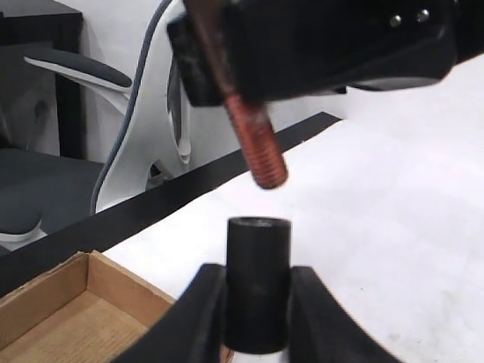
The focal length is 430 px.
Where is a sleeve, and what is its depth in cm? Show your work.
Location: (257, 255)
Endpoints: (256, 353), (259, 217)
Apparent size = sqrt((259 - 256)^2 + (353 - 217)^2) = 136 px
Real size ≈ 3.4 cm
Distance = focal length * real size / apparent size = 430 * 3.4 / 136 = 10.8 cm
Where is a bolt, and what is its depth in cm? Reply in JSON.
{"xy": [259, 148], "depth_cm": 10.2}
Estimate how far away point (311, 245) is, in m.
0.477
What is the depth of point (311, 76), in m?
0.103
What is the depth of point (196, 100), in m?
0.103
